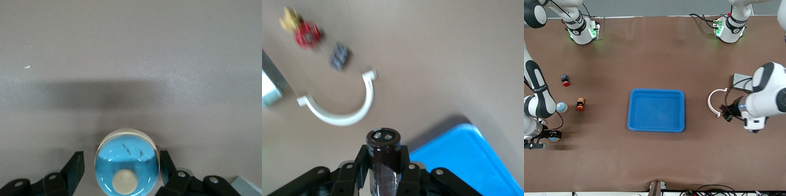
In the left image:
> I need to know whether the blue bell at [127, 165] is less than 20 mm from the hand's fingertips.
No
